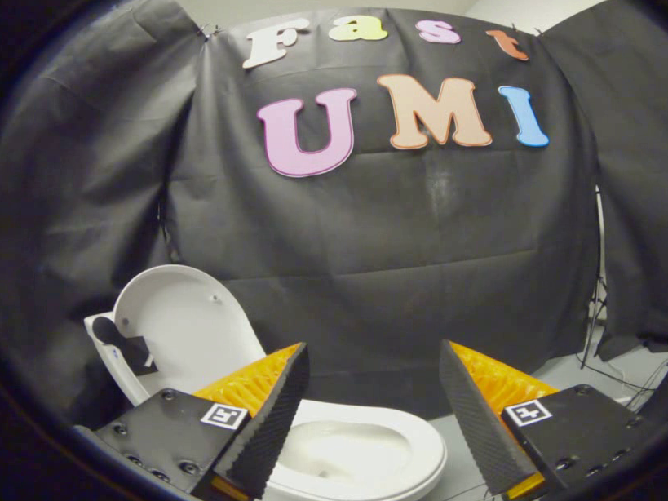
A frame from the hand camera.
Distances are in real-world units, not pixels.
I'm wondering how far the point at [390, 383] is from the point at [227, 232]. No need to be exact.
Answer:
0.72 m
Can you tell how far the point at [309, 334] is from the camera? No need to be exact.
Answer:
0.75 m
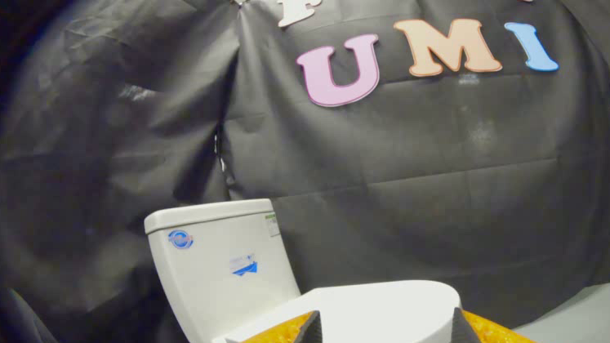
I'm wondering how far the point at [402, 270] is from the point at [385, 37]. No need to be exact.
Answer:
0.93 m
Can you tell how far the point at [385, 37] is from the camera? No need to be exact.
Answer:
0.83 m
